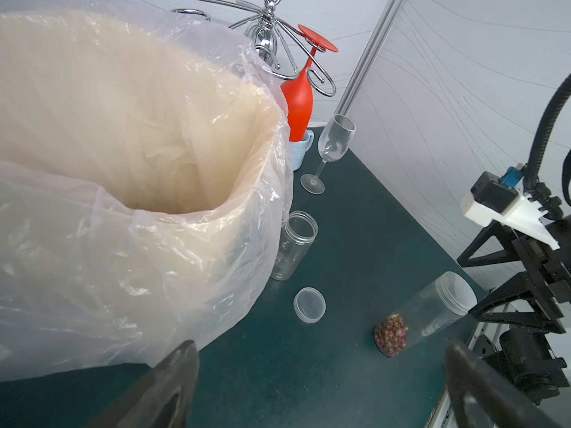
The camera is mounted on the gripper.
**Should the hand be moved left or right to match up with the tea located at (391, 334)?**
right

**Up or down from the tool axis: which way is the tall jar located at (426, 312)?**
down

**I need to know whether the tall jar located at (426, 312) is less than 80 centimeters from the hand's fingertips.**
Yep

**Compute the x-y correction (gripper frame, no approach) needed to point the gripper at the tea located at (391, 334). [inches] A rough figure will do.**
right 5, then down 10

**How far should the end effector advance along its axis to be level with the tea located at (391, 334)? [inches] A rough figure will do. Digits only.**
9

